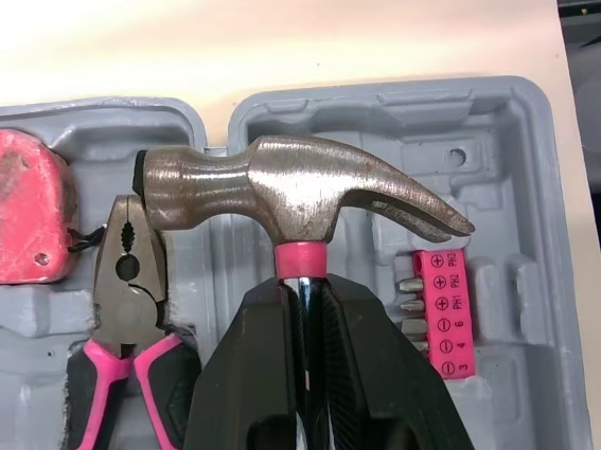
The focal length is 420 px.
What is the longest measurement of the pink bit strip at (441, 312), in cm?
Probably 4.6cm.

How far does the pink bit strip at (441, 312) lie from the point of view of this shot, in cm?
Roughly 14.9cm from the viewpoint.

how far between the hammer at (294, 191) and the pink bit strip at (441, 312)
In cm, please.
Best guess: 8.7cm.

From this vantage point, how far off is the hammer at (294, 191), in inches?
The hammer at (294, 191) sits about 3.6in away.

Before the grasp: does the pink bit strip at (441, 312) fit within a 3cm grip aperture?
yes

